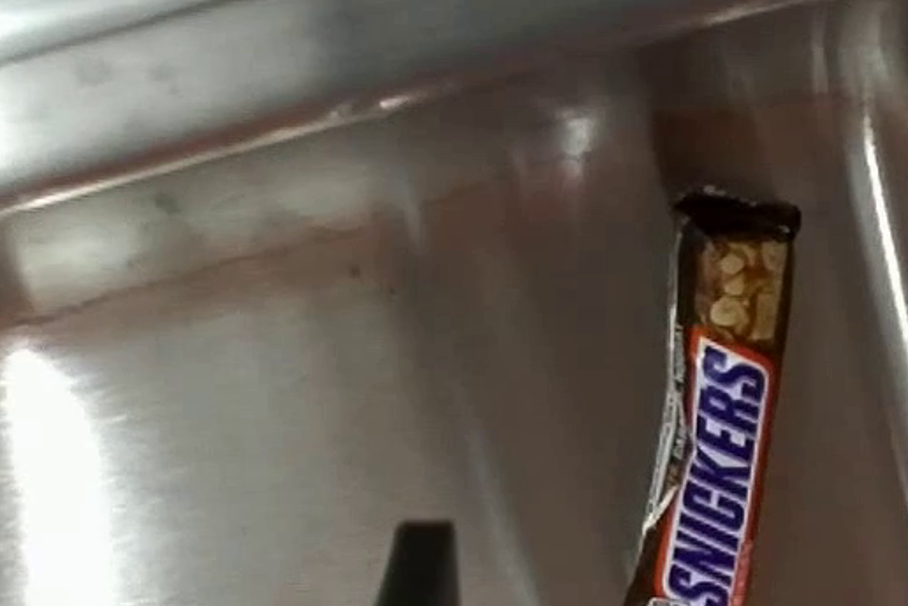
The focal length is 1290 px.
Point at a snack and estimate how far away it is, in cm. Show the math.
Location: (732, 245)
Edges: (666, 416), (769, 429)
Apparent size = sqrt((769 - 666)^2 + (429 - 416)^2) = 104 px
Physical size: about 2.9 cm
Distance = focal length * physical size / apparent size = 1290 * 2.9 / 104 = 36.0 cm
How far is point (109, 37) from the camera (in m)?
0.194
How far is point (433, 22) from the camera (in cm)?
19.7
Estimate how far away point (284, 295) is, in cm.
35.7
